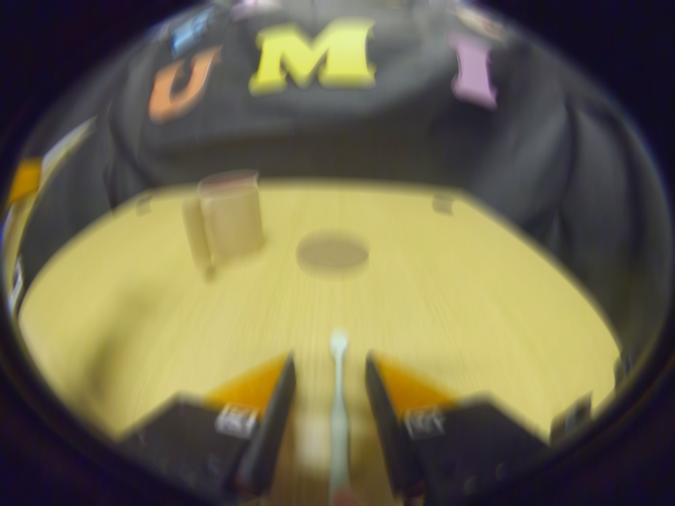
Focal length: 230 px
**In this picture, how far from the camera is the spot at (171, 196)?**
564 millimetres

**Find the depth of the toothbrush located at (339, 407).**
109 millimetres

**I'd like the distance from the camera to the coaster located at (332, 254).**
282 millimetres

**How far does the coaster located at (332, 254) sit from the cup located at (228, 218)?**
135 millimetres

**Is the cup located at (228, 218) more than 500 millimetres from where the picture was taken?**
no

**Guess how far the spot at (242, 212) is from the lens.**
236 millimetres

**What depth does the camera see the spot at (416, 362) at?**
146 millimetres

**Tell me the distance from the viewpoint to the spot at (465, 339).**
162 millimetres

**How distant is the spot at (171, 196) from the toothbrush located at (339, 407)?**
777 millimetres

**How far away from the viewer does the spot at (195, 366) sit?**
128 millimetres

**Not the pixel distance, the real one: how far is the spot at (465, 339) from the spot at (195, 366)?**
227 millimetres

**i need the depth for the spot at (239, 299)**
201 millimetres

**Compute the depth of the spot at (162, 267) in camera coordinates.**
236 millimetres

